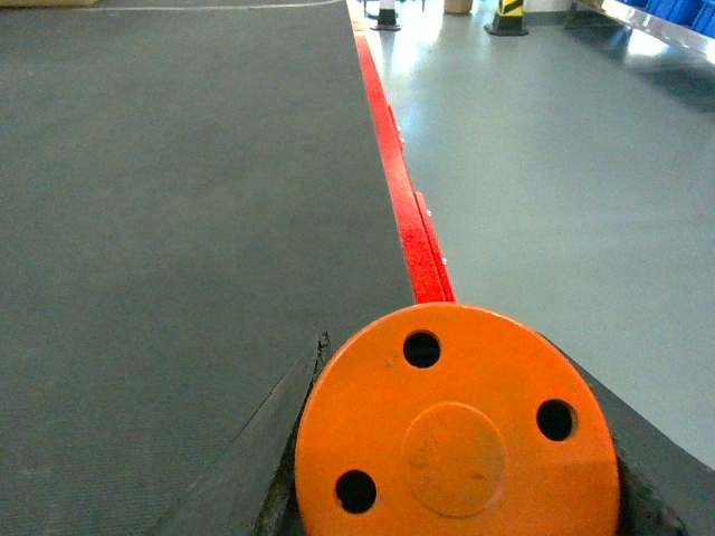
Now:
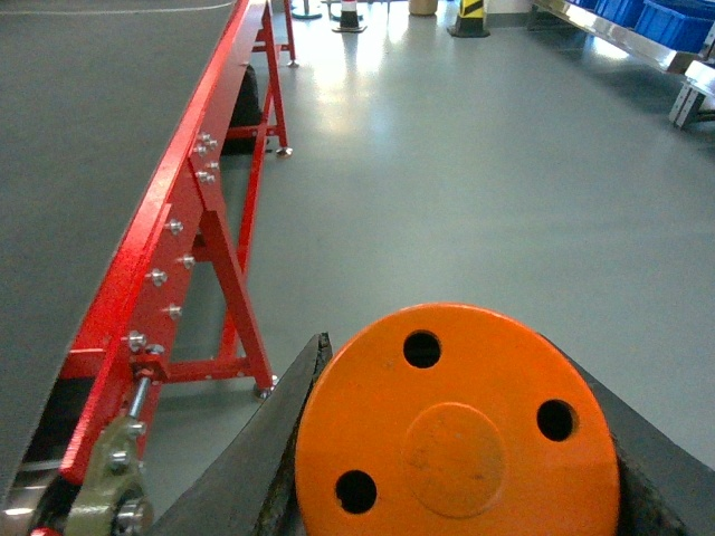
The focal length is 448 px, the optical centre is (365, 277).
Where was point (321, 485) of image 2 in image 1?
moved
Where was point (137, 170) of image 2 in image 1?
[366, 159]
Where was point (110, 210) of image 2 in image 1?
[367, 198]
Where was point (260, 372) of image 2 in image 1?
hidden
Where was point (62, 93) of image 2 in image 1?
[232, 85]
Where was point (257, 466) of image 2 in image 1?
on the gripper
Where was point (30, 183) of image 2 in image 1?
[267, 171]
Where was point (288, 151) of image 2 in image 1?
hidden
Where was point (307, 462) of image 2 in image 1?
moved
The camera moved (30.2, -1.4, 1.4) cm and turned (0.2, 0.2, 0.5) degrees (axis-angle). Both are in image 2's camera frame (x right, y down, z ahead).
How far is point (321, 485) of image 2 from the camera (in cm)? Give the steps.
Match in image 1: it moved, so can't triangulate
Depth ≈ 6.5 cm
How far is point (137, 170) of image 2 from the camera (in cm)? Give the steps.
Match in image 1: (366, 159)
Lens distortion: small
With the camera's turn undone = (366, 159) rotated by (-0.2, -0.2, -0.5) degrees = (363, 161)
Shift in x = 363 - 137 = 226 px
Pixels from centre = 363 - 365 = -2 px
Depth = (focal length · move right - pixels from centre · move ahead) / shift = (448 · 30.2 - (-2) · 1.4) / 226 = (13529.6 - (-2.8)) / 226 = 13532.4 / 226 = 59.9 cm
